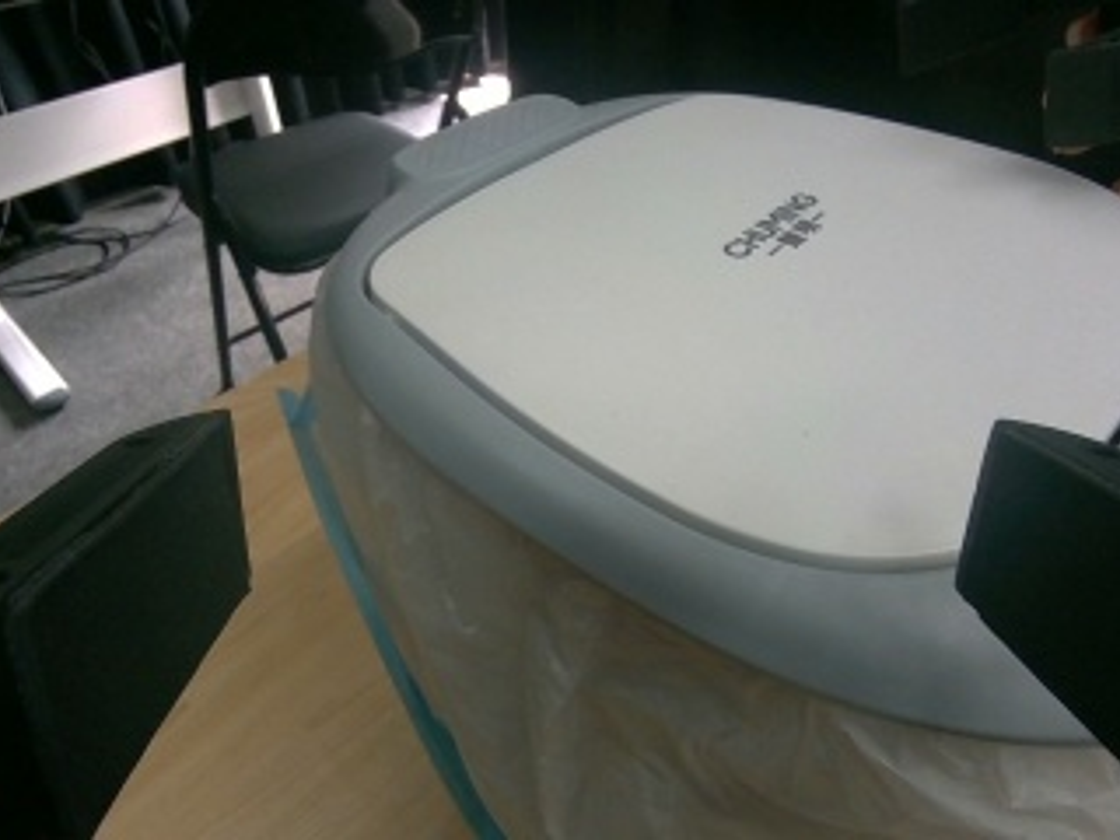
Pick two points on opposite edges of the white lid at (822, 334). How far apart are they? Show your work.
Actual span: about 14.8 cm
Edge pixels: (429, 222), (1119, 419)
Span in pixels = sqrt((1119 - 429)^2 + (419 - 222)^2) = 718 px
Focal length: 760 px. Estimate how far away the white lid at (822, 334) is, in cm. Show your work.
Depth = focal length * actual span / span in pixels = 760 * 14.8 / 718 = 15.7 cm
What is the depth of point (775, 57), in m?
1.365
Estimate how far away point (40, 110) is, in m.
1.571
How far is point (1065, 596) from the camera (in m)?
0.075
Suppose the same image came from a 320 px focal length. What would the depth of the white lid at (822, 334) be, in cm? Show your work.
Depth = focal length * actual span / span in pixels = 320 * 14.8 / 718 = 6.6 cm
